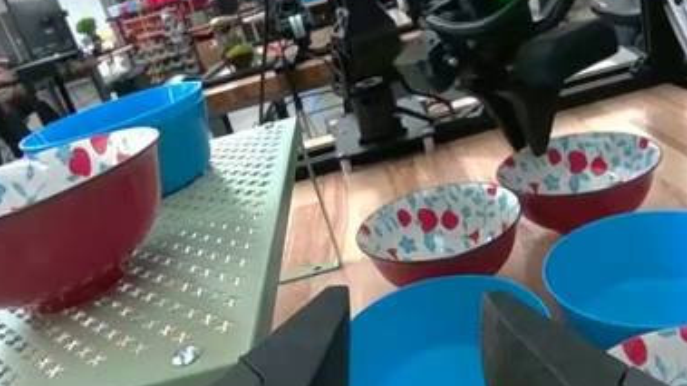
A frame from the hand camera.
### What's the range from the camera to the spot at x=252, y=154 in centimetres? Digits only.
42.8

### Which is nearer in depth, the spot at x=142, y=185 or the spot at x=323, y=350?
spot at x=323, y=350

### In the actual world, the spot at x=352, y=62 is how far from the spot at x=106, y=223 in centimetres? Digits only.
48.4

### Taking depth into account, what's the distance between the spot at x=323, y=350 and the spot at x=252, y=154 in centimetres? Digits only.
36.0

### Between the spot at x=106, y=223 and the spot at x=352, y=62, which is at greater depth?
spot at x=352, y=62

